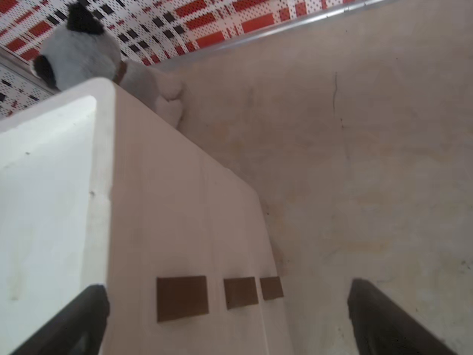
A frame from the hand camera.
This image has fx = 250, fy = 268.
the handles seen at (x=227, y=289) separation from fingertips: 11.3 cm
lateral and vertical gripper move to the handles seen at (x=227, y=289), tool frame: 0.1 cm right / 8.6 cm down
